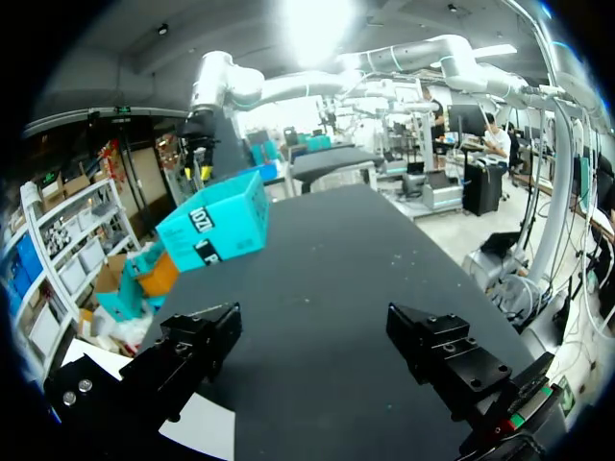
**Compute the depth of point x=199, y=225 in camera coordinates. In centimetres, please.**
The distance from the camera to point x=199, y=225 is 45.9 centimetres.

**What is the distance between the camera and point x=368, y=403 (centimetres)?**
Measured from the camera, point x=368, y=403 is 16.7 centimetres away.

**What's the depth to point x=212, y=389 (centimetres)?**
Point x=212, y=389 has a depth from the camera of 20.5 centimetres.

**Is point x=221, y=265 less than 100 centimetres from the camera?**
yes

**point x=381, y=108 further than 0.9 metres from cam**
yes

